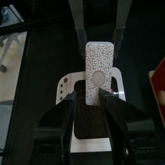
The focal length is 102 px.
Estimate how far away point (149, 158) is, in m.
0.063
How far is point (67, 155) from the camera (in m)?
0.100
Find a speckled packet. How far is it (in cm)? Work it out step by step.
Location: (100, 64)
Edge pixels: (85, 73), (111, 73)
Apparent size = 111 - 85 = 26 px
True size: about 3.6 cm
Distance = focal length * true size / apparent size = 102 * 3.6 / 26 = 14.1 cm
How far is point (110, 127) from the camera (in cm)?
11.2
